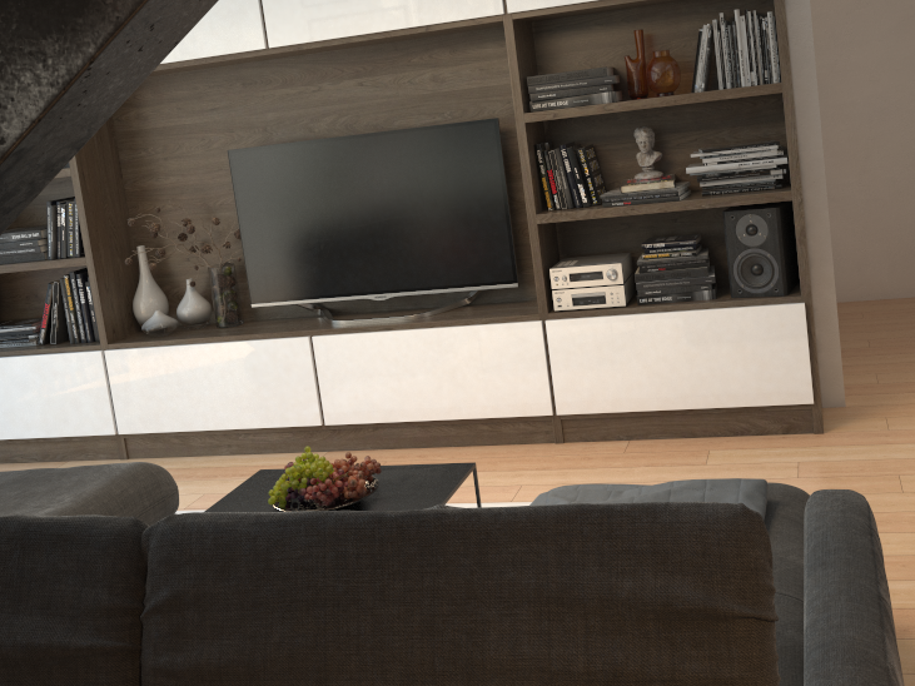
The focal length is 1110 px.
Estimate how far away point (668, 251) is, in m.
4.362
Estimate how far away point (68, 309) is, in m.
5.077
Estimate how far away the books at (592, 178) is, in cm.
443.1
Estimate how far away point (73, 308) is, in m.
5.070
